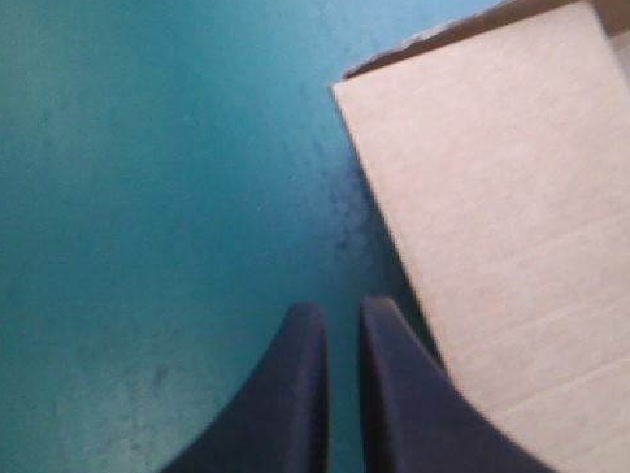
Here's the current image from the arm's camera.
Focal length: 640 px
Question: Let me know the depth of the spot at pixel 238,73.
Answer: Looks like 323 millimeters.

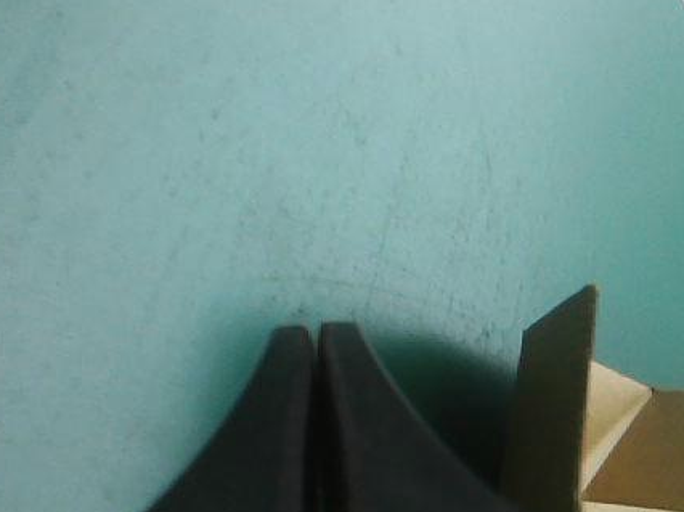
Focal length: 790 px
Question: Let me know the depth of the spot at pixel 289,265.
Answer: Looks like 298 millimeters.

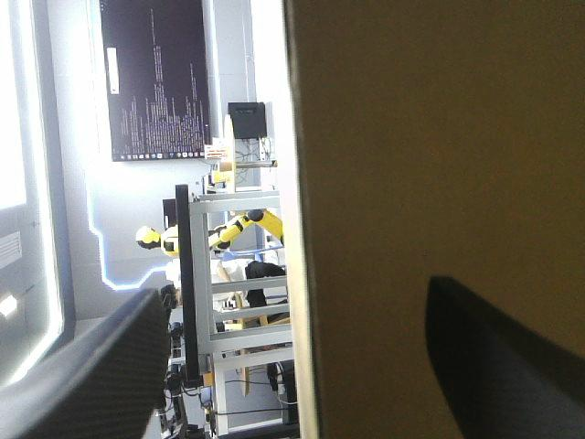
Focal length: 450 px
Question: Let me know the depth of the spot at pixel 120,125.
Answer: Looks like 4710 millimeters.

